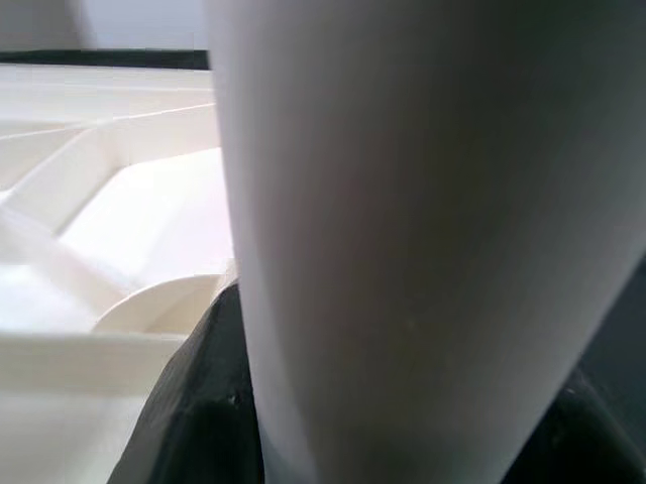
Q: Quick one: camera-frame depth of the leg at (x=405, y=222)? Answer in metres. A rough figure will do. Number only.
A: 0.05
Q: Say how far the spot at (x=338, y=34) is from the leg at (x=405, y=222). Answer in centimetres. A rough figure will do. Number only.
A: 2
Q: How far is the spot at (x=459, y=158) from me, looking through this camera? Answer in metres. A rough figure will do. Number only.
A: 0.05
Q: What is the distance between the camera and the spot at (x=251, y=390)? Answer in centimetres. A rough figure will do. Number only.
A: 6
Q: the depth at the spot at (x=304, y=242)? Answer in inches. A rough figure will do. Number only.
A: 2
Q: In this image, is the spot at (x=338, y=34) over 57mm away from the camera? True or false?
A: false
